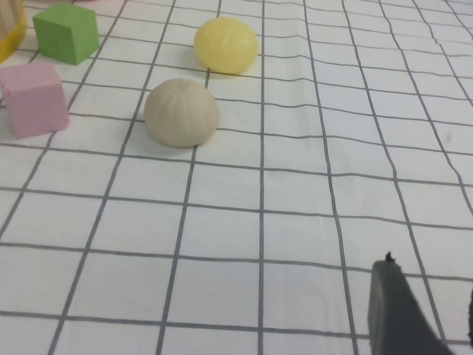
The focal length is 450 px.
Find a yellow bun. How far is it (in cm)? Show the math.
Position in the image: (225, 45)
Endpoints: (193, 41), (258, 49)
Span in the image = sqrt((258 - 193)**2 + (49 - 41)**2) = 65 px
True span ~ 5.7 cm
Distance from the camera = focal length * true span / span in the image = 450 * 5.7 / 65 = 39.5 cm
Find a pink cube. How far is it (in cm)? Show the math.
Position in the image: (35, 101)
Endpoints: (25, 64), (43, 134)
Span in the image = sqrt((43 - 25)**2 + (134 - 64)**2) = 72 px
True span ~ 4.8 cm
Distance from the camera = focal length * true span / span in the image = 450 * 4.8 / 72 = 30.0 cm
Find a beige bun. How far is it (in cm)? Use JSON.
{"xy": [182, 114], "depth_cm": 29.8}
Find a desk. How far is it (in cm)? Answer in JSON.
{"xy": [213, 295], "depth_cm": 24.3}
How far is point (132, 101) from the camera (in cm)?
35.5
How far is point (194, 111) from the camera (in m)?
0.302
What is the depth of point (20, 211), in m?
0.267
